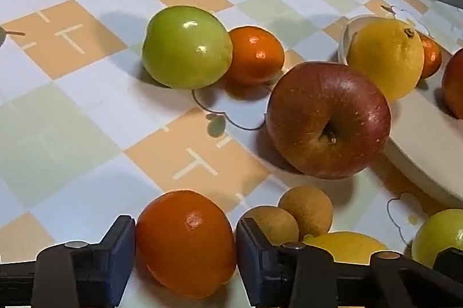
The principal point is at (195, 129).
Q1. Hey, could you tell me where the dark red apple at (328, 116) sits relative to the gripper camera? Give me x, y, z in cm, with the axes defined as x right, y up, z backward.
A1. (7.0, 0.4, -20.1)

